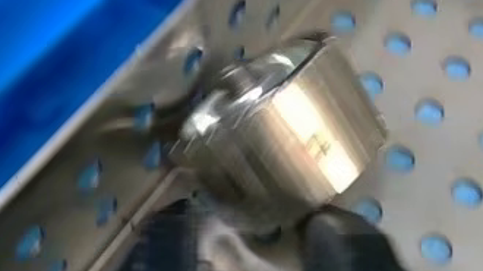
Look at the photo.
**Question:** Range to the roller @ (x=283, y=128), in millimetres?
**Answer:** In camera coordinates, the roller @ (x=283, y=128) has a depth of 94 millimetres.

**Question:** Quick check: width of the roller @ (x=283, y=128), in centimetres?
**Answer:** The roller @ (x=283, y=128) has a width of 3.2 centimetres.

